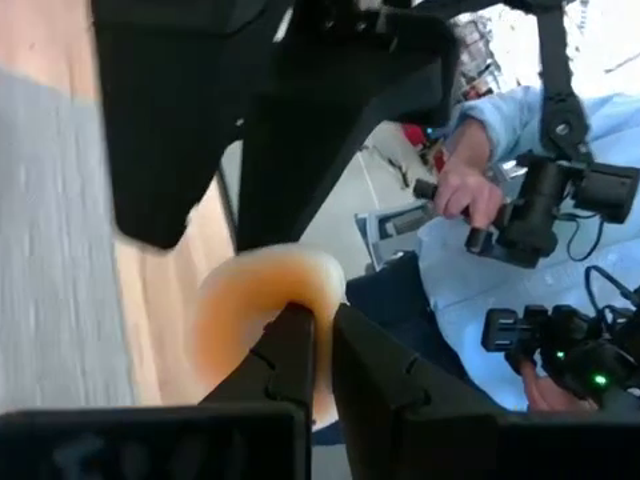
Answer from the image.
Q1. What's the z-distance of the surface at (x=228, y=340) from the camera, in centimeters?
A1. I'd estimate 11.2 centimeters.

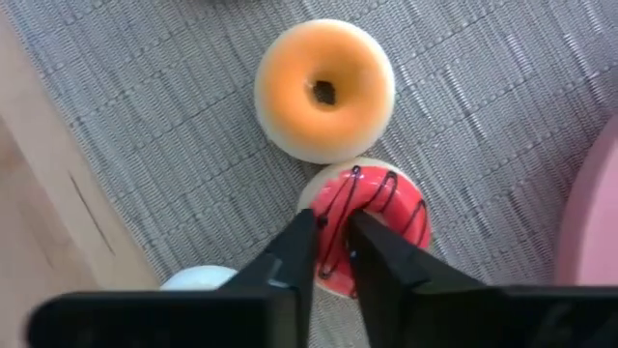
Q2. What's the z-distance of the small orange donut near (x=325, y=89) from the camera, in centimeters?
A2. I'd estimate 10.0 centimeters.

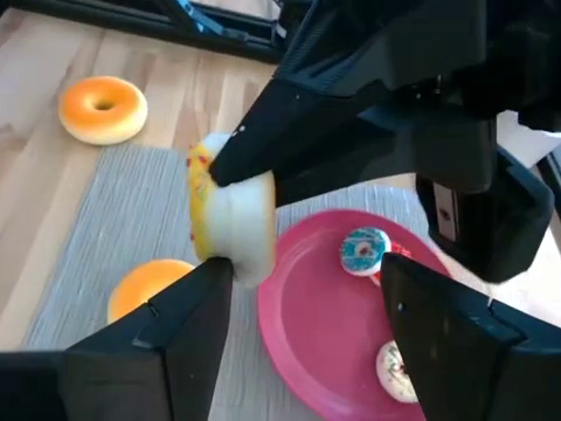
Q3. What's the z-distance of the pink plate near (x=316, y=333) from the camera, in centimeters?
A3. I'd estimate 32.5 centimeters.

